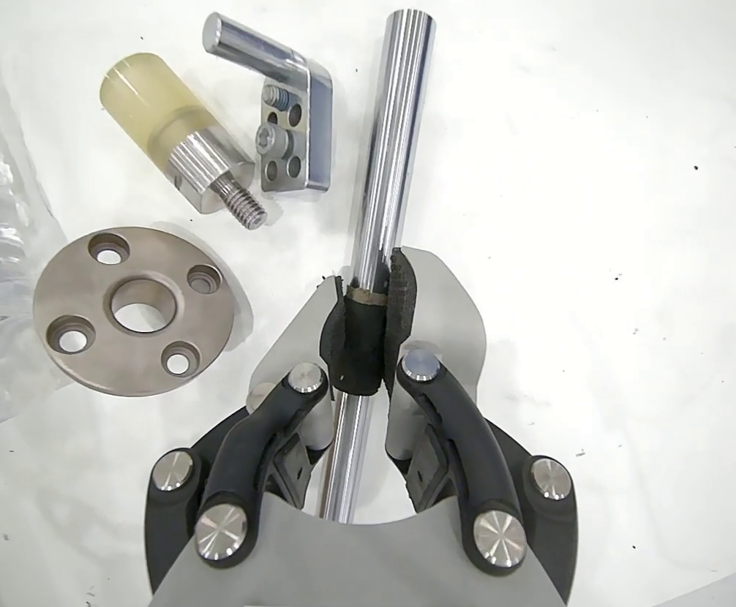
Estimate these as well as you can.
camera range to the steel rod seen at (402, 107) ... 0.113 metres.
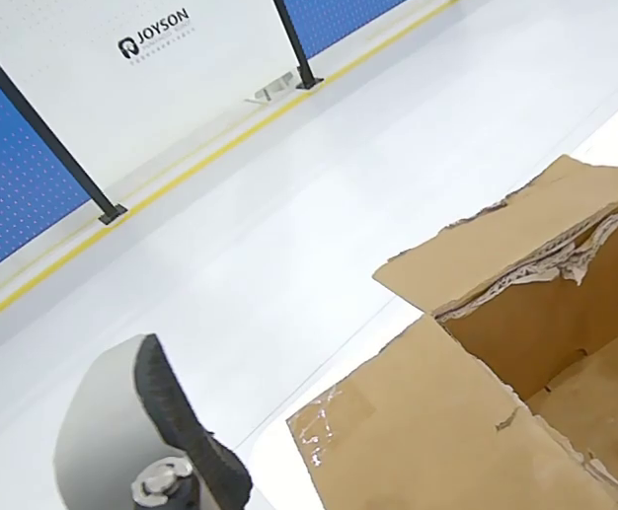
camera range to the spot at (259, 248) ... 1.991 metres.
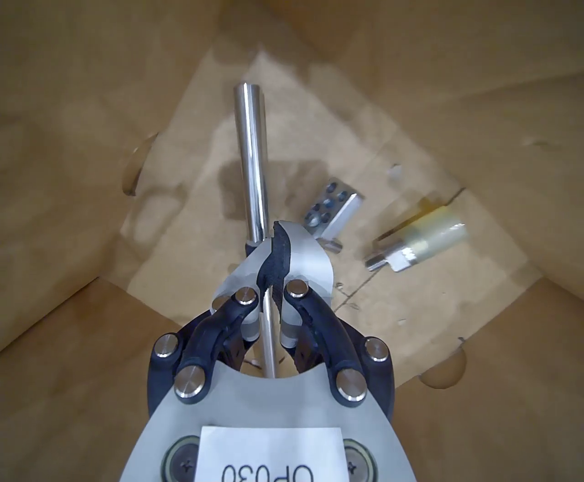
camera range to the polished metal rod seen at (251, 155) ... 0.119 metres.
